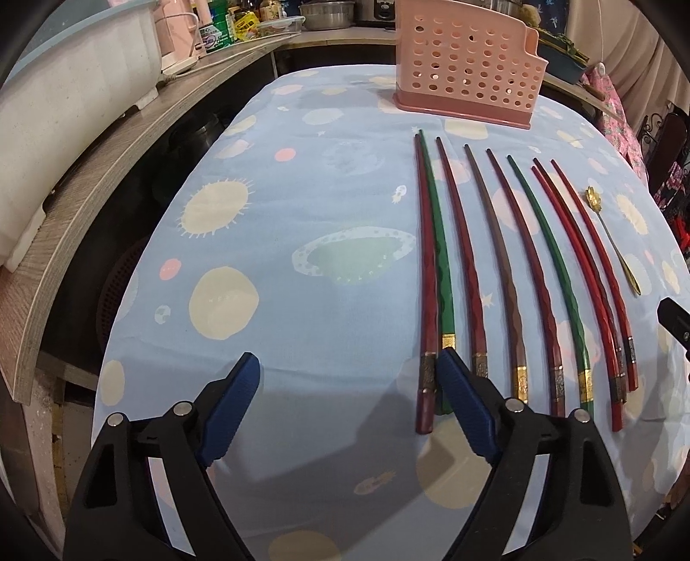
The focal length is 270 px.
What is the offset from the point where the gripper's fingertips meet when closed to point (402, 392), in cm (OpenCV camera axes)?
(2.7, 1.9, -1.3)

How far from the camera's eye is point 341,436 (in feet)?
0.358

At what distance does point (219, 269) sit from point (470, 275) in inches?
6.18

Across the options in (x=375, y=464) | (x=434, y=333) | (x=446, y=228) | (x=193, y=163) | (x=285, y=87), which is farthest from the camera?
(x=193, y=163)

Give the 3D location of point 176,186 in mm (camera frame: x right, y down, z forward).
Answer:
(-360, -197, 452)

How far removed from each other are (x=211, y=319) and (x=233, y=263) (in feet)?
0.131

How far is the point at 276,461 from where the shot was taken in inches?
4.06

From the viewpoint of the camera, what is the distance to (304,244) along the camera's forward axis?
16.4 centimetres

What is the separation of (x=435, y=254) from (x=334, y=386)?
3.75 inches

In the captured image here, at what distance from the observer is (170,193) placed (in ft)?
1.501

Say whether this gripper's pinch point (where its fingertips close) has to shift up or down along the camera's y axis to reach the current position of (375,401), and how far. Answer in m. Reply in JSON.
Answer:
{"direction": "down", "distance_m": 0.023}

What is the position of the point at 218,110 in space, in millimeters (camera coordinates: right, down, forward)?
(-285, -378, 454)

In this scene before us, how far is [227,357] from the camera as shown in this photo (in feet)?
0.429

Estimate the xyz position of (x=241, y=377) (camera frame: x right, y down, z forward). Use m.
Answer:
(-0.042, 0.039, 0.096)

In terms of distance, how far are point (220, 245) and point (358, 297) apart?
0.103 m

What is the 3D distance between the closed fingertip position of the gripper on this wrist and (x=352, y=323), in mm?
14

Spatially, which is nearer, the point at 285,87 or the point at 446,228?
the point at 446,228

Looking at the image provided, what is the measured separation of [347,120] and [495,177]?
0.161 meters

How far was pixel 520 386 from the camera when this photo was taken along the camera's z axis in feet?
0.359

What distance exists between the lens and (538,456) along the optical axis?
0.295ft

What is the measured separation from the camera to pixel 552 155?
8.38 inches

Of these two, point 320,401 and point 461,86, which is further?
point 461,86

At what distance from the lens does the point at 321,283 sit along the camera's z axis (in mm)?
150

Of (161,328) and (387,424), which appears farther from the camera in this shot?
(161,328)

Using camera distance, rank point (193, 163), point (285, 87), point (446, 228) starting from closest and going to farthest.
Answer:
point (446, 228) → point (285, 87) → point (193, 163)

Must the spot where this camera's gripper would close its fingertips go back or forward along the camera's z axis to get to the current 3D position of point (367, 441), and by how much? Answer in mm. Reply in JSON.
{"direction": "back", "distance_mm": 23}

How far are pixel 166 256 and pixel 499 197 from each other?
0.864 feet
